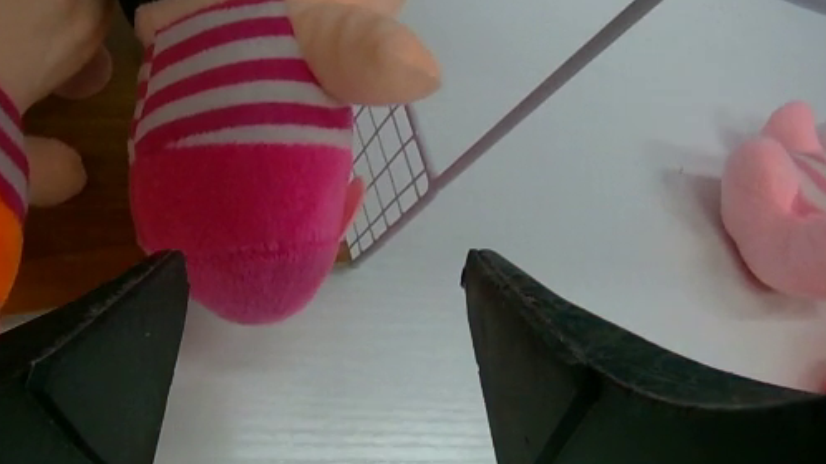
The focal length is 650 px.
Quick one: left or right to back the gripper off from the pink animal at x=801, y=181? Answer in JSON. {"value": "left"}
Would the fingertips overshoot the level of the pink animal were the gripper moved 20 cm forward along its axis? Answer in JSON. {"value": true}
